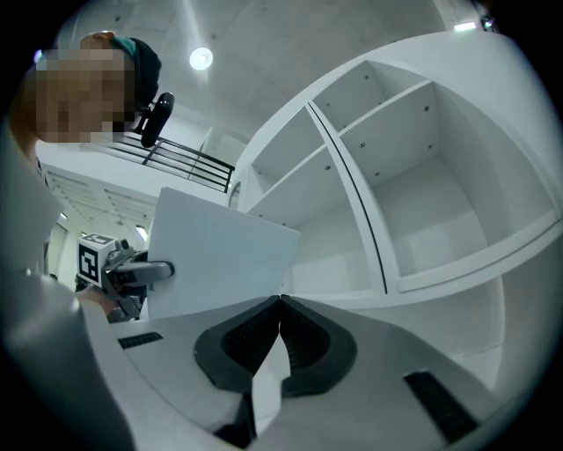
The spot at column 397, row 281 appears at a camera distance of 4.8 inches.
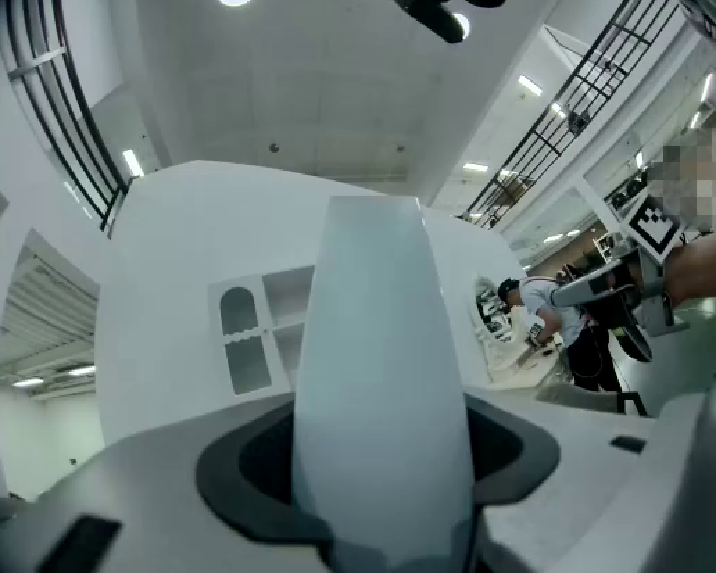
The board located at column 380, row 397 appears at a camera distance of 3.3 inches.
